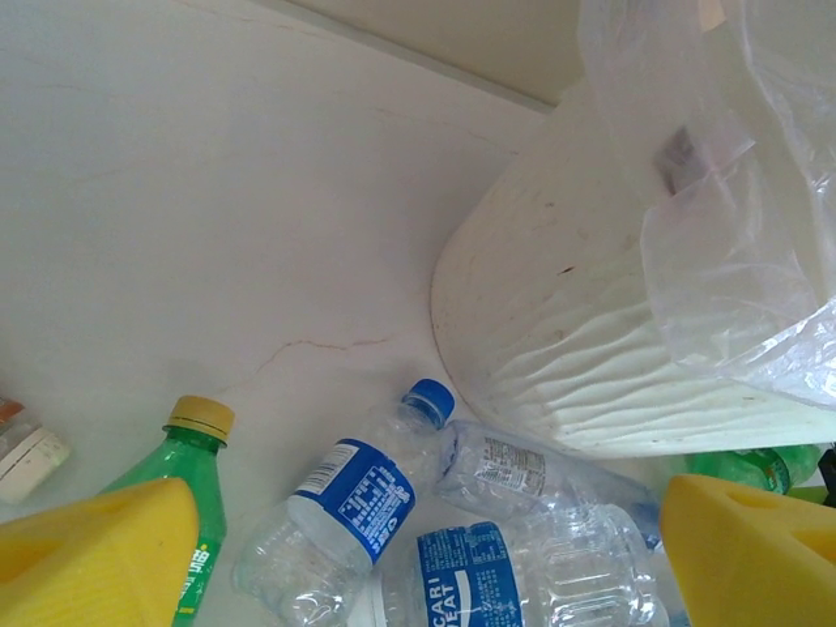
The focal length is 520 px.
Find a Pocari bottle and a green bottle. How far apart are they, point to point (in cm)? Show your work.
Pocari bottle: pixel (306, 562), depth: about 24.1 cm
Green bottle: pixel (199, 425), depth: about 24.9 cm
Difference across the image: about 8.3 cm
Depth difference = 24.9 - 24.1 = 0.8 cm
Distance = sqrt(difference across the image^2 + depth difference^2) = sqrt(8.3^2 + 0.8^2) = 8.3 cm
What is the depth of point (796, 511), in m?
0.074
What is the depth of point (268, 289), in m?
0.338
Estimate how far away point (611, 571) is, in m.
0.317
